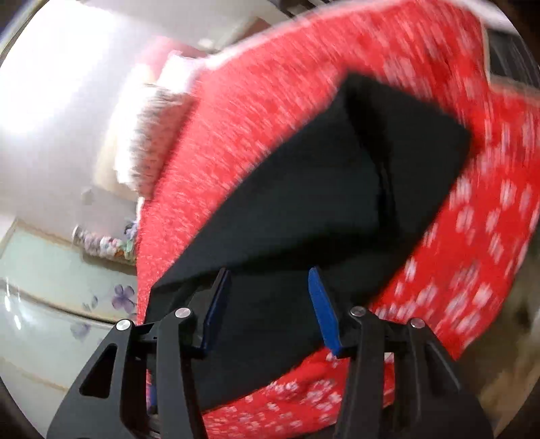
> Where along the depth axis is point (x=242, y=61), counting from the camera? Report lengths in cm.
Close to 56.8 cm.
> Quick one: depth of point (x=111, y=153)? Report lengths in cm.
Depth: 142.2 cm.
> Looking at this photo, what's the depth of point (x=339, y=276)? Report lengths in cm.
About 15.8 cm.
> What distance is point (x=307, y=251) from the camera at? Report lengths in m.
Its depth is about 0.187 m.
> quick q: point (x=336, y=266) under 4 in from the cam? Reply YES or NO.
NO
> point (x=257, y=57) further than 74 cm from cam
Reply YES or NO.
NO
